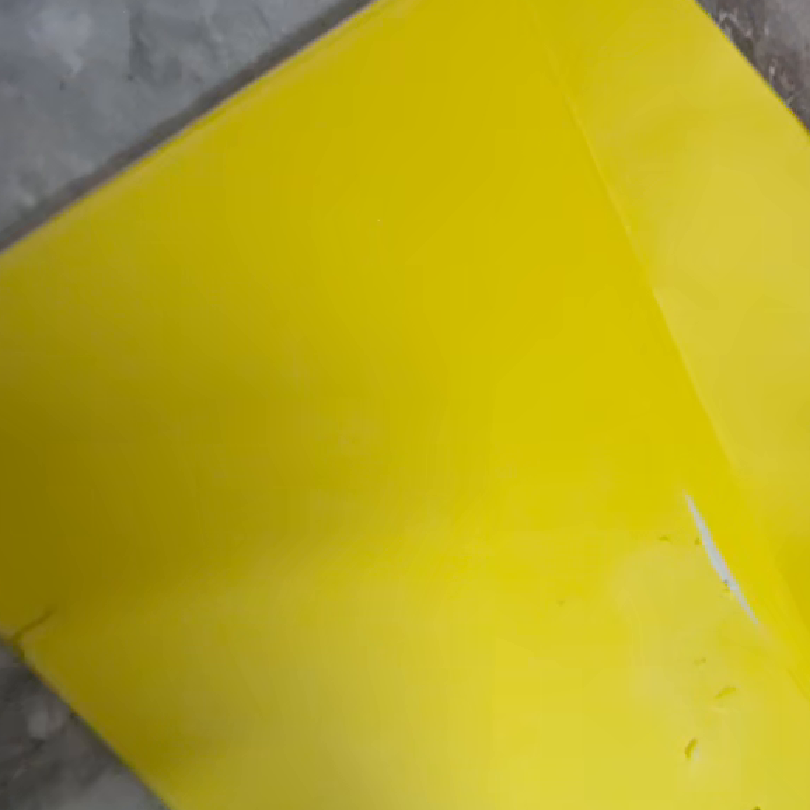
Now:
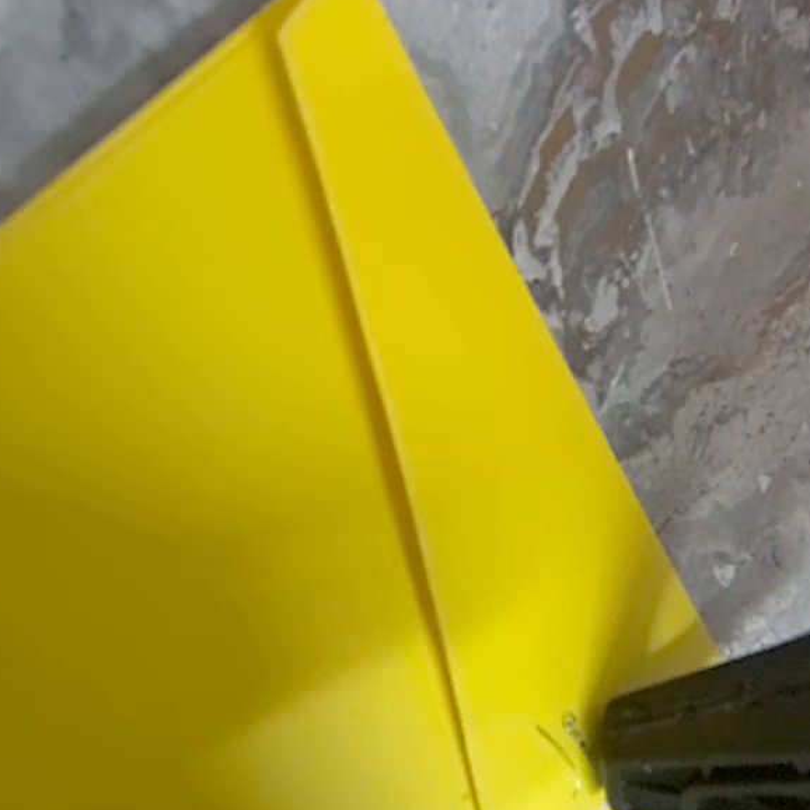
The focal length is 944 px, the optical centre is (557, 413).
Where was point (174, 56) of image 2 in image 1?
[214, 80]
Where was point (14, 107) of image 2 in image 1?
[92, 114]
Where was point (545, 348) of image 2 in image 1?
moved
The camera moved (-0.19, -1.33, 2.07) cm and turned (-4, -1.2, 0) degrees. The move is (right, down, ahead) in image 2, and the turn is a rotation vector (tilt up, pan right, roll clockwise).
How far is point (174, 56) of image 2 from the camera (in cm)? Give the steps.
Match in image 1: (214, 80)
Lens distortion: small, but non-square pixels can throw off triangulation
Depth by eye ~ 9.3 cm
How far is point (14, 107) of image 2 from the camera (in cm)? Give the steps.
Match in image 1: (92, 114)
Lens distortion: small, but non-square pixels can throw off triangulation
Depth by eye ~ 8.3 cm
